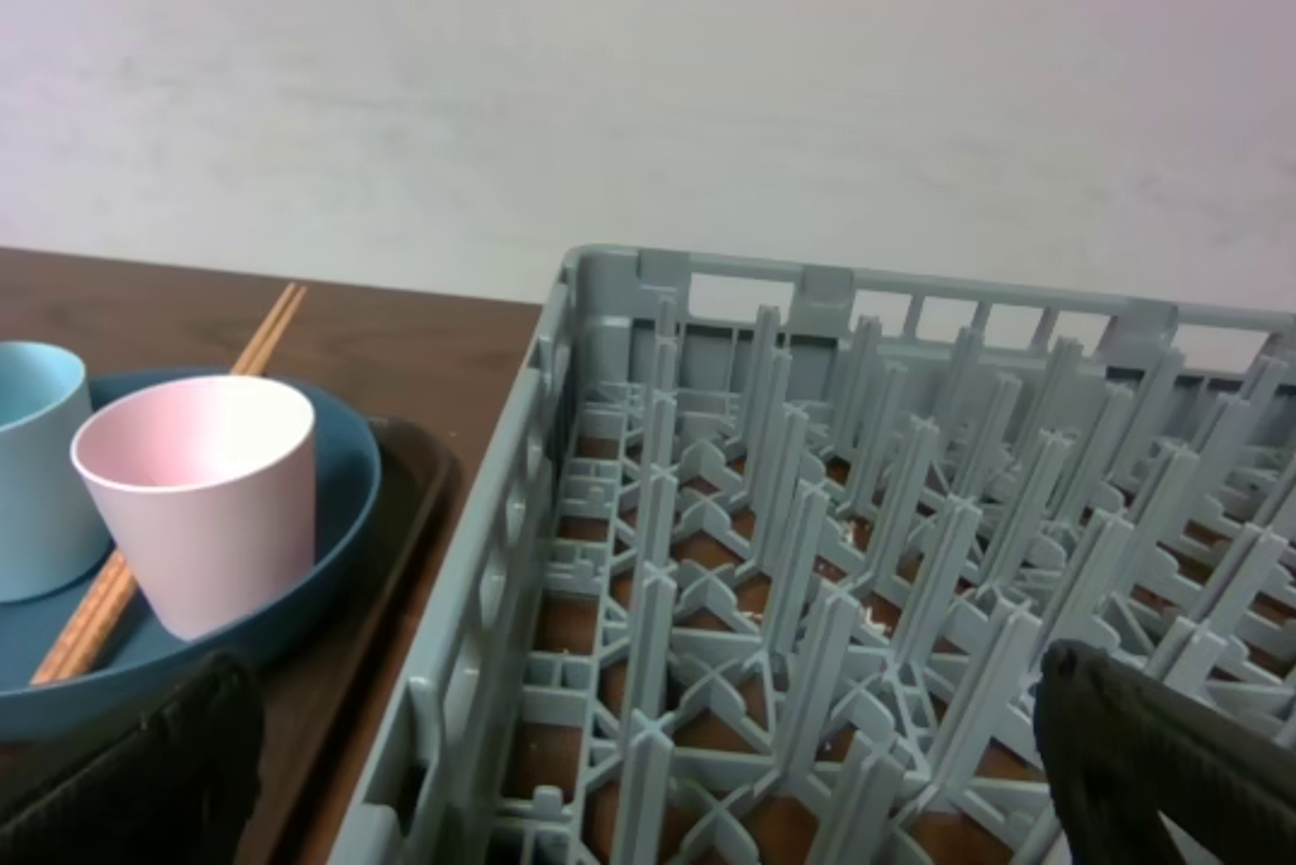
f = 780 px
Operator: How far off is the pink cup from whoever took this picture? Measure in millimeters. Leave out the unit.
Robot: 303
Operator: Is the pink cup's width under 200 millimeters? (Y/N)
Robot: Y
